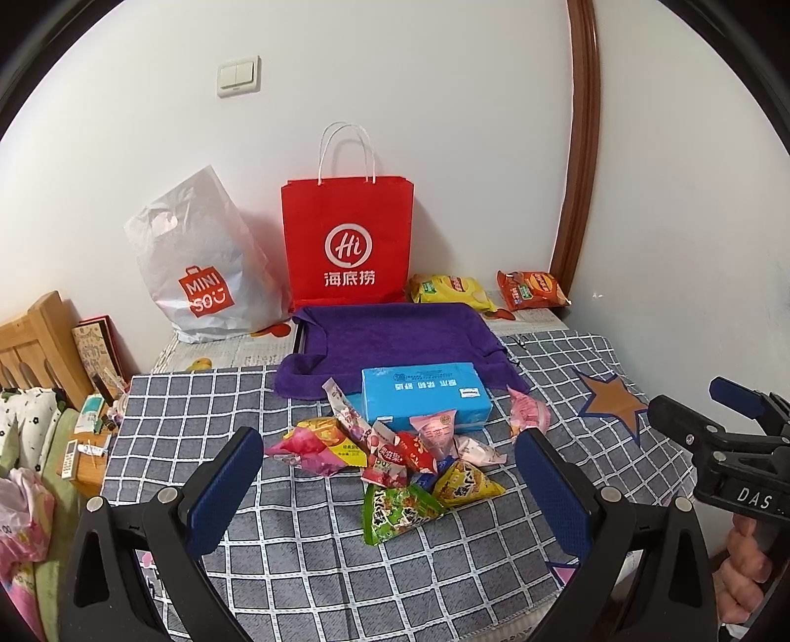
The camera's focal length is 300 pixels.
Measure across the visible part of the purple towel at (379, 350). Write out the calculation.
True span ≈ 34.3 cm
Edges: (290, 354), (505, 346)
Span in the image = sqrt((505 - 290)^2 + (354 - 346)^2) = 215 px
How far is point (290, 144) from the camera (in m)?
0.47
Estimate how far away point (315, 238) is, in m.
0.50
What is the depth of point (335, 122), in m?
0.46
